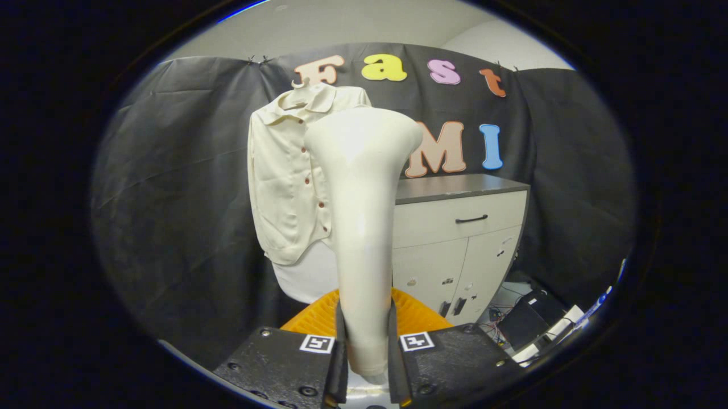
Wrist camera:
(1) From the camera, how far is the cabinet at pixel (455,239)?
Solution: Roughly 508 millimeters.
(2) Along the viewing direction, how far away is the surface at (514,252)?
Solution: It's 551 millimeters away.
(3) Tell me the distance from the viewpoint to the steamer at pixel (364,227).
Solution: The steamer at pixel (364,227) sits about 100 millimeters away.
